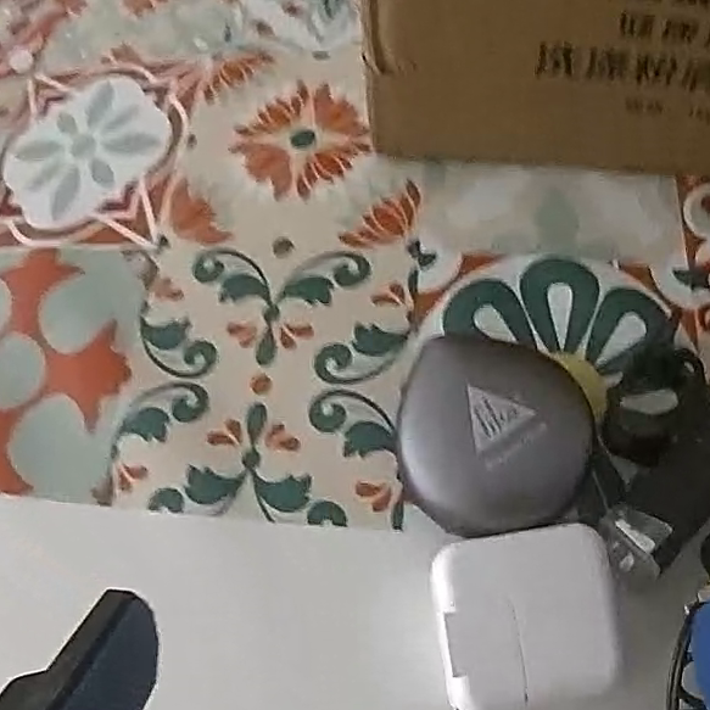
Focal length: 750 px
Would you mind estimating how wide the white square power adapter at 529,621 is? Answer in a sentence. The width of the white square power adapter at 529,621 is 43mm.
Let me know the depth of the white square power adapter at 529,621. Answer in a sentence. The distance from the camera to the white square power adapter at 529,621 is 171mm.
